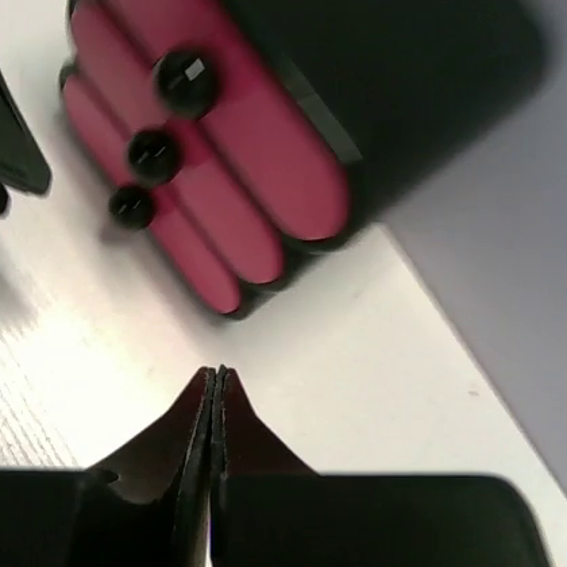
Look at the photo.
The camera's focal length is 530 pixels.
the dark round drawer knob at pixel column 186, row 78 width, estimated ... 2.9cm
